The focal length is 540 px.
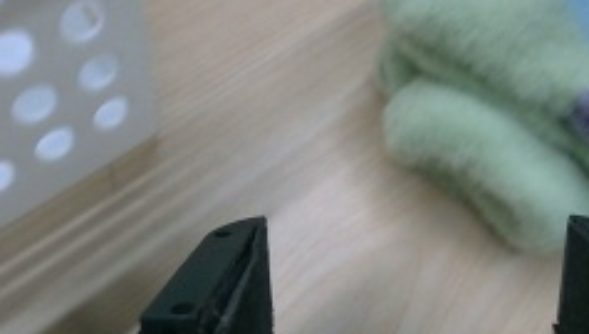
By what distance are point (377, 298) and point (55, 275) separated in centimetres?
8.2

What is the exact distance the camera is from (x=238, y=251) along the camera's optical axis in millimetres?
84

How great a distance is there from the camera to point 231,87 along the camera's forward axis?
181mm

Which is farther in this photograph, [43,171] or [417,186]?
[417,186]

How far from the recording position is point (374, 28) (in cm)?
20.3

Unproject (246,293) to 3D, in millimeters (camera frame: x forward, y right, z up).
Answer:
(81, -7, -19)

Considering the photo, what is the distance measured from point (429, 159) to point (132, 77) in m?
0.081

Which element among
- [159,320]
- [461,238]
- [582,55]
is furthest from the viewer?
[461,238]

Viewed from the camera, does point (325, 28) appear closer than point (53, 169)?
No

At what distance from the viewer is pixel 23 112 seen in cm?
12.4

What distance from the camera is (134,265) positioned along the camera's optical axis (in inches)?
5.71

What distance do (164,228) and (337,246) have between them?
4.7cm

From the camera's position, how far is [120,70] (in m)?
0.135

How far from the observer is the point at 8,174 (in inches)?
5.26

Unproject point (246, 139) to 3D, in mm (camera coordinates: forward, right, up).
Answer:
(170, -14, 8)

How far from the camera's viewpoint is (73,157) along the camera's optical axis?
14.5 cm

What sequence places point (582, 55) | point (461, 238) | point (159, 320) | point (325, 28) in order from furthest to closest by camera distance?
point (325, 28) > point (461, 238) > point (582, 55) > point (159, 320)

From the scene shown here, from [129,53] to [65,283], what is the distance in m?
0.059

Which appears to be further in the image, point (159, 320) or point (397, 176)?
point (397, 176)

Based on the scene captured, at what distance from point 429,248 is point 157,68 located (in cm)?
10.3

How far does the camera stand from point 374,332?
0.139 metres

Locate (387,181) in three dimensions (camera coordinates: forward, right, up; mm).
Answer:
(165, 29, -5)

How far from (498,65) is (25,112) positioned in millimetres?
112
